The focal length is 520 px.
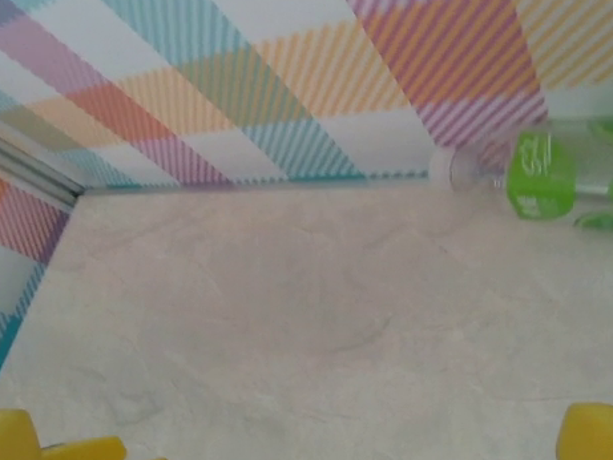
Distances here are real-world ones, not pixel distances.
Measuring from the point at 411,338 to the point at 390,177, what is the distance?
0.530 feet

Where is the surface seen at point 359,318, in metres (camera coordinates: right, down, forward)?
(0.042, 0.071, 0.419)

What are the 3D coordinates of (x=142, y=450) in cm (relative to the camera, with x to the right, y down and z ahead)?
(-15.4, 20.7, 48.0)

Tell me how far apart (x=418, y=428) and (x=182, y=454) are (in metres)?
0.218

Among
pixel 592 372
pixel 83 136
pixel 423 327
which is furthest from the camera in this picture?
pixel 83 136

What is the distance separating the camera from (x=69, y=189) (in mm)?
787

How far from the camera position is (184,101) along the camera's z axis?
47.0 cm

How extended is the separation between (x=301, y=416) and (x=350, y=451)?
2.00 inches

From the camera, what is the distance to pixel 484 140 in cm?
38.9

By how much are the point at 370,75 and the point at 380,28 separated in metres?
0.046

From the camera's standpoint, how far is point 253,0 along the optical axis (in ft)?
1.083

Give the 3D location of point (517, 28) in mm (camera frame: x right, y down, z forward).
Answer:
(116, -111, 292)

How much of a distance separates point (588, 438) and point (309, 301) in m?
0.371

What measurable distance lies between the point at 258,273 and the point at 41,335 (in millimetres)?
345

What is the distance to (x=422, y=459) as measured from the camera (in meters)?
0.347

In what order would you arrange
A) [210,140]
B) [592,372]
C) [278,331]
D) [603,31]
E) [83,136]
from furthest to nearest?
[83,136] → [210,140] → [278,331] → [592,372] → [603,31]

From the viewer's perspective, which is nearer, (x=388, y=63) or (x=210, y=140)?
(x=388, y=63)

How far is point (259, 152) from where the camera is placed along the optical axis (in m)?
0.518

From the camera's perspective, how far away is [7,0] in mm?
402

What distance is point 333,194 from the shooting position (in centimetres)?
49.2

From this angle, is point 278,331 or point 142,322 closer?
point 278,331

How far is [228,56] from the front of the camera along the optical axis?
39.0 cm
